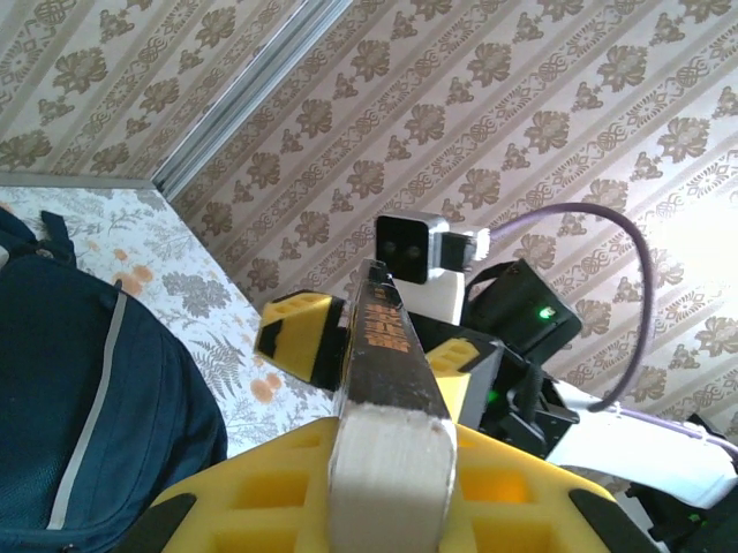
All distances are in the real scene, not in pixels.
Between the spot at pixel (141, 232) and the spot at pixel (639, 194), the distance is 77.8 centimeters.
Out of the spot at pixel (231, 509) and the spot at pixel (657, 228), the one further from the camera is the spot at pixel (657, 228).
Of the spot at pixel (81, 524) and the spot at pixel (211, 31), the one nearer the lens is the spot at pixel (81, 524).
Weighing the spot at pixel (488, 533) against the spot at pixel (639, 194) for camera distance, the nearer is the spot at pixel (488, 533).
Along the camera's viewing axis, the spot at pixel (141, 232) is 68.8 centimeters out.
